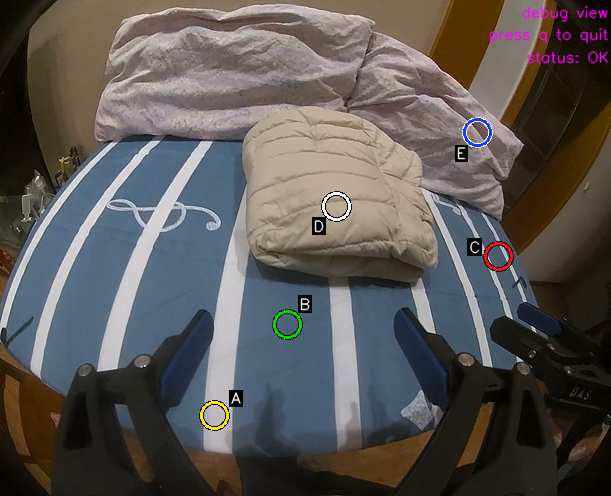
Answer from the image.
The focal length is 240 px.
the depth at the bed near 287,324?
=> 10.0 inches
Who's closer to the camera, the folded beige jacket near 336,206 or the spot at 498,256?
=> the folded beige jacket near 336,206
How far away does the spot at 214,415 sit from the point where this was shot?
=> 6.8 inches
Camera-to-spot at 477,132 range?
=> 16.7 inches
